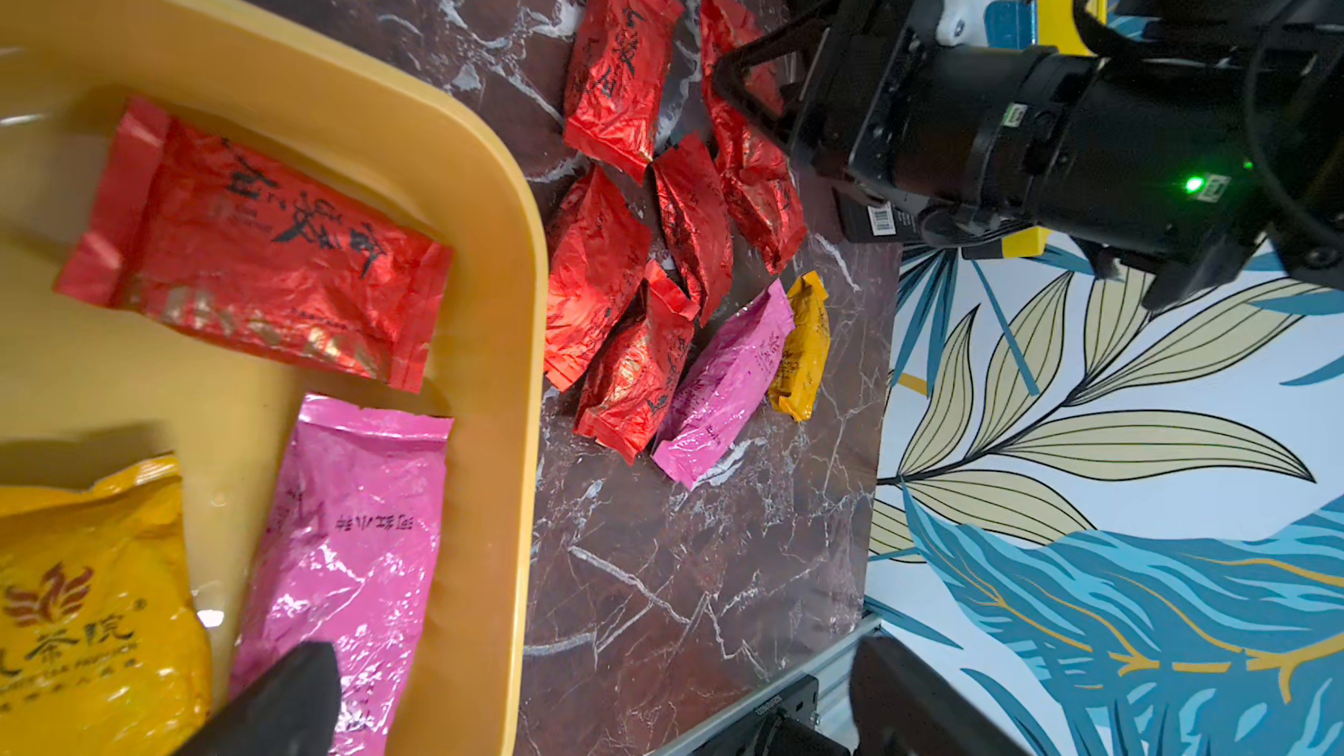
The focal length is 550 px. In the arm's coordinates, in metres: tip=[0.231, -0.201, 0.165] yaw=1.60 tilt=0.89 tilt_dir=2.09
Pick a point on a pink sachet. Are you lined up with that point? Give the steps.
Pink sachet: pixel (348, 545)
Where the gripper would land if lowered straight down: (319, 496)
Offset right in the image ≈ 0.007 m
Offset up in the image ≈ -0.016 m
Image right, in the arm's axes = (cos(yaw), sin(yaw)) = (cos(1.60), sin(1.60)) = (-0.029, 1.000)
Image up, in the arm's axes = (-sin(yaw), cos(yaw)) = (-1.000, -0.029)
Move = offset right * image right + offset up * image up = 0.007 * (-0.029, 1.000) + (-0.016) * (-1.000, -0.029) = (0.016, 0.007) m
New position = tip + move = (0.231, -0.201) + (0.016, 0.007) = (0.247, -0.194) m
Distance to move = sqrt(0.016^2 + 0.007^2) = 0.017 m
Lined up (within 0.02 m)? 0.017 < 0.02, so yes
